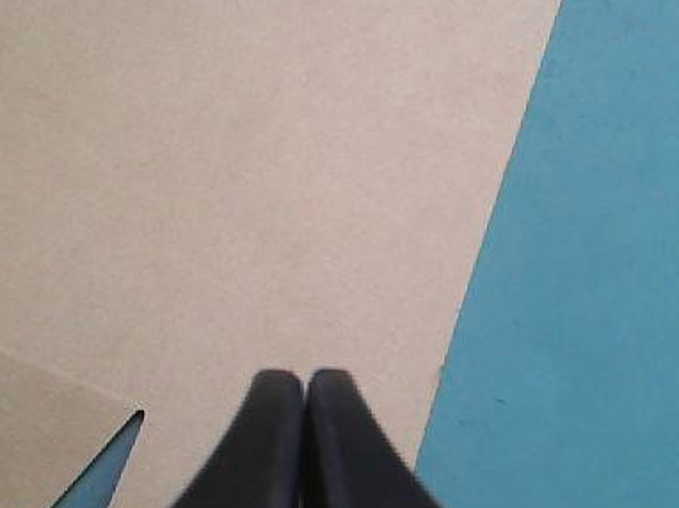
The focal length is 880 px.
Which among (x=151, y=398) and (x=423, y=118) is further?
(x=423, y=118)

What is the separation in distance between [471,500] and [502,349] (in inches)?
2.38

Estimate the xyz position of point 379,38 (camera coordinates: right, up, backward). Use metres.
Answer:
(0.018, 0.099, -0.399)

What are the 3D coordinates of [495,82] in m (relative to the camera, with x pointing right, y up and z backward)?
(0.071, 0.079, -0.405)

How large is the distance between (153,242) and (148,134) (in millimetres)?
48

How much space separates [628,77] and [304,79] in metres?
0.157

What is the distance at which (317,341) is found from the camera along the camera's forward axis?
343 mm

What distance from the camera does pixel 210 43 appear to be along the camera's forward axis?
37.8 centimetres

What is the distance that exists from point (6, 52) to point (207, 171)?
9.7cm

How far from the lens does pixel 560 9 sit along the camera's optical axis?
1.404ft

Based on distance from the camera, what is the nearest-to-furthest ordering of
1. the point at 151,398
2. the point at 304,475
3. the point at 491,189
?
the point at 304,475 → the point at 151,398 → the point at 491,189

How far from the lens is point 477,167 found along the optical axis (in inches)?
15.25

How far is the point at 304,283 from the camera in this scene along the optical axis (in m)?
0.350

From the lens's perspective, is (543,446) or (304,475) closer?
(304,475)

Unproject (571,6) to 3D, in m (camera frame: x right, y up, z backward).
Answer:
(0.113, 0.121, -0.430)

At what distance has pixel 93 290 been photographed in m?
0.330

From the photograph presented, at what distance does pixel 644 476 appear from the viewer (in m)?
0.356

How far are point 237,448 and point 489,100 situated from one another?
328mm

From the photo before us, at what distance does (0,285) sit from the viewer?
322 mm

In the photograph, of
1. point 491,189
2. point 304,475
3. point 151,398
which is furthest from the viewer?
point 491,189

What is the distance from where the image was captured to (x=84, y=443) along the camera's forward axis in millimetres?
311

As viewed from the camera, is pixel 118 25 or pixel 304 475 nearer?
pixel 304 475

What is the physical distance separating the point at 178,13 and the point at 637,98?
0.711 feet
